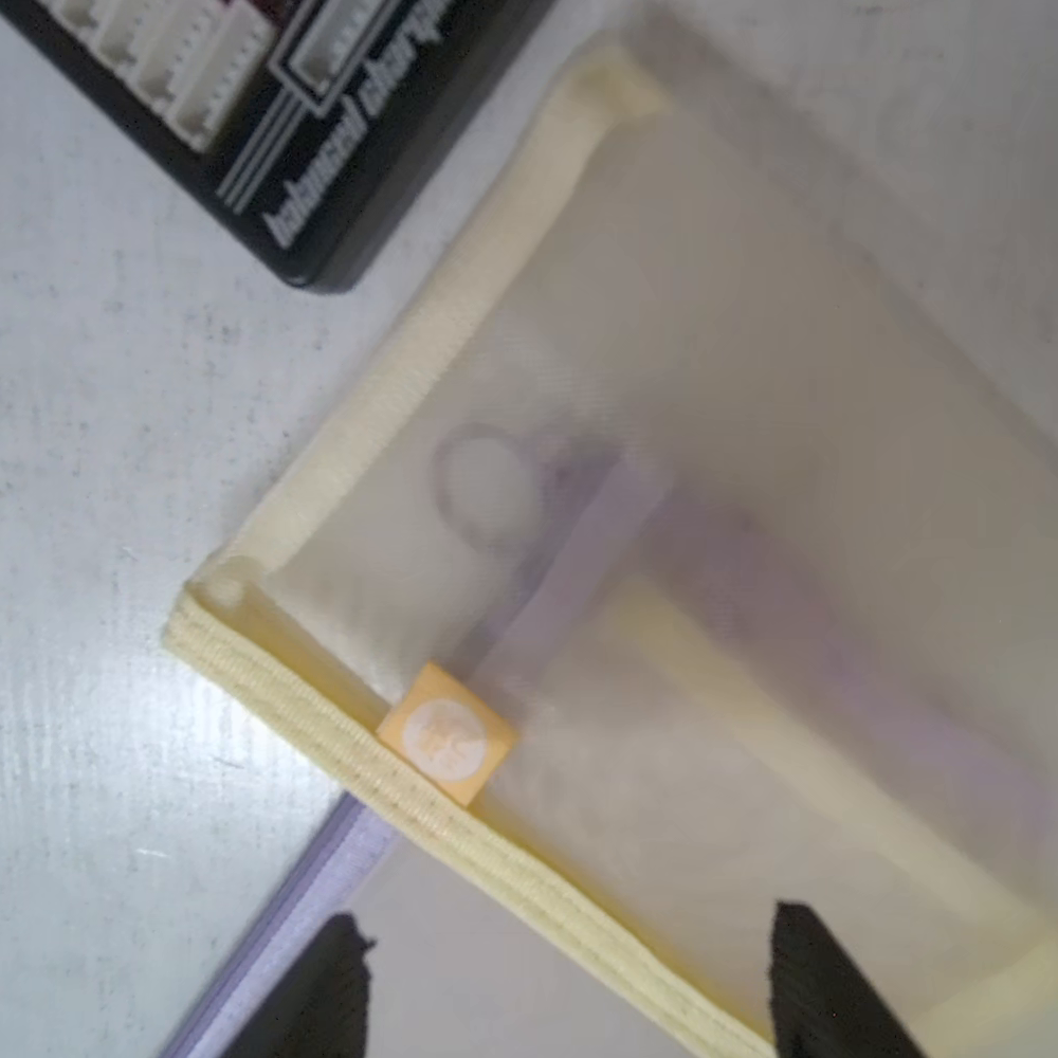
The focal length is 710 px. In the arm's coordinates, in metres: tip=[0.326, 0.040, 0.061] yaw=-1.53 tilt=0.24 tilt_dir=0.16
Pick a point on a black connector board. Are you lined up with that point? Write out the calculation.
Black connector board: pixel (237, 61)
Spot straight below the gripper: (566, 751)
Offset right in the image ≈ -0.050 m
Offset up in the image ≈ 0.114 m
Image right, in the arm's axes = (cos(yaw), sin(yaw)) = (cos(-1.53), sin(-1.53)) = (0.041, -0.999)
Image up, in the arm's axes = (-sin(yaw), cos(yaw)) = (0.999, 0.041)
Move = offset right × image right + offset up × image up = -0.050 × (0.041, -0.999) + 0.114 × (0.999, 0.041) = (0.112, 0.055) m
New position = tip + move = (0.326, 0.040) + (0.112, 0.055) = (0.438, 0.095) m
Distance to move = √(0.112² + 0.055²) = 0.125 m
Lined up (within 0.02 m)? 0.125 ≥ 0.02, so no
